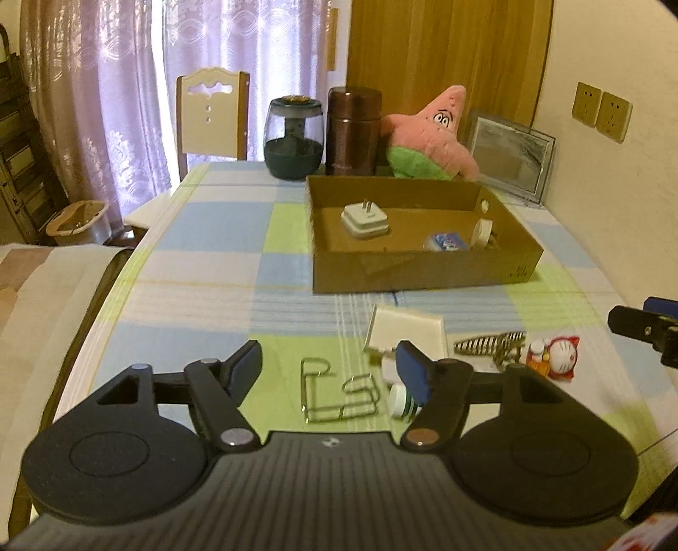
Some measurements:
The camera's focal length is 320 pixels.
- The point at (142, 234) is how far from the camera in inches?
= 43.7
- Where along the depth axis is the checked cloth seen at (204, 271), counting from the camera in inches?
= 16.0
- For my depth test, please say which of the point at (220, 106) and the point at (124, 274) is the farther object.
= point at (220, 106)
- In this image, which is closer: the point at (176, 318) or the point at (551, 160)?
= point at (176, 318)
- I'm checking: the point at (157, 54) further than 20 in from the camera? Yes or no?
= yes
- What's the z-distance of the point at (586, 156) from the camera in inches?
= 18.9
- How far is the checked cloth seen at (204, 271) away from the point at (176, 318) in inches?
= 3.4
